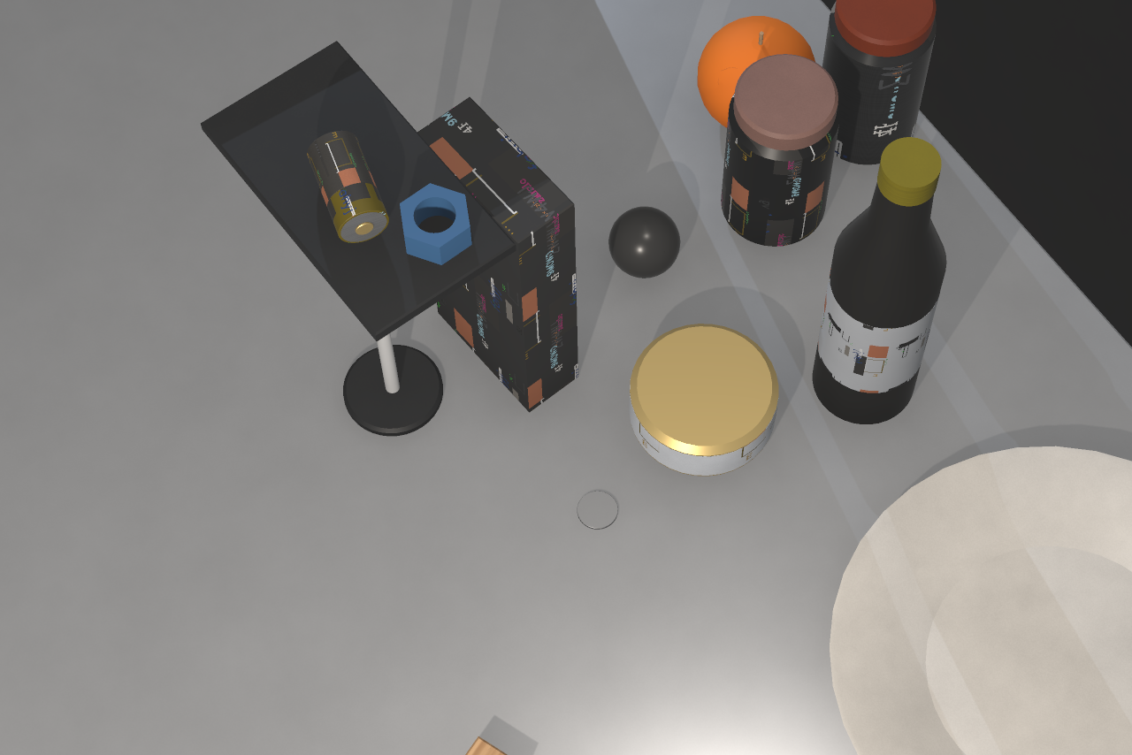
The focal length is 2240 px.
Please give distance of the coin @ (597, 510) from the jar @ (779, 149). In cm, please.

Around 23 centimeters

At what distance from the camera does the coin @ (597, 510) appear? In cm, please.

Around 127 centimeters

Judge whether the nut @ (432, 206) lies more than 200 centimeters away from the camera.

No

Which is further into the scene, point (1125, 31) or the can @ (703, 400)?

Point (1125, 31)

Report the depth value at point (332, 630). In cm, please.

Around 124 centimeters

